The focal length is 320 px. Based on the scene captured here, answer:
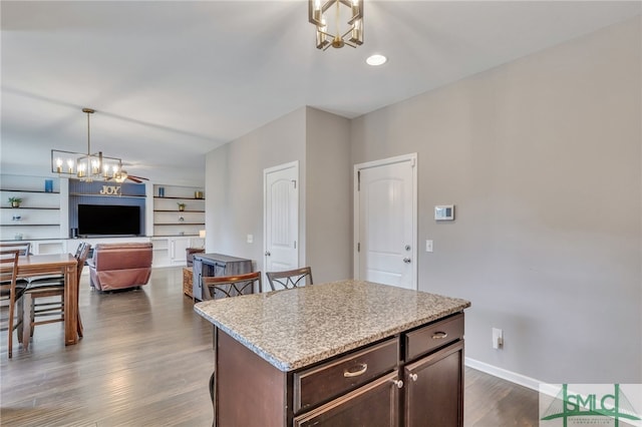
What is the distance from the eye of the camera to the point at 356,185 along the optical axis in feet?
13.1

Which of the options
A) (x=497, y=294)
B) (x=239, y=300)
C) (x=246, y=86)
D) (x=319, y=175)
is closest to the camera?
(x=239, y=300)

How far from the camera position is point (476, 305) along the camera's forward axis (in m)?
2.83

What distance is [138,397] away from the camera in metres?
2.40

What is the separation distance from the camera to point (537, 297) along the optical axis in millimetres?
2488

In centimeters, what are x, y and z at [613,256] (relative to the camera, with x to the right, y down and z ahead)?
(200, 29, 215)

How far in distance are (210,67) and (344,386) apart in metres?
2.75

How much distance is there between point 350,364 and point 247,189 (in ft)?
13.3

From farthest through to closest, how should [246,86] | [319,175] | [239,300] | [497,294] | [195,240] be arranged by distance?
[195,240], [319,175], [246,86], [497,294], [239,300]

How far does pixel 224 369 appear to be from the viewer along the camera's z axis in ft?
4.83

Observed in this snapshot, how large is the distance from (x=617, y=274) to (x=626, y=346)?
0.48m

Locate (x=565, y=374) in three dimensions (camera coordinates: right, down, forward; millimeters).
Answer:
(1822, 1201, 2350)

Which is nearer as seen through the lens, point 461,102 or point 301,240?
point 461,102

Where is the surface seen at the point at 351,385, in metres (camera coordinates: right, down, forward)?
(0.12, 0.66, 1.21)

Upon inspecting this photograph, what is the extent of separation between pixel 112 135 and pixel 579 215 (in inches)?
231

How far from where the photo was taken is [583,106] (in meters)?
2.30

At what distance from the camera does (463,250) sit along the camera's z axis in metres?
2.95

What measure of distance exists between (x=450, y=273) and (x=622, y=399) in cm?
138

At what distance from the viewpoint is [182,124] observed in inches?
174

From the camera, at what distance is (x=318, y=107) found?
148 inches

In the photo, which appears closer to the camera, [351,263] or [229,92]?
[229,92]

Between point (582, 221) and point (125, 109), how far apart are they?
4690mm

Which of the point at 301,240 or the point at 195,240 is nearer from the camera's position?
the point at 301,240
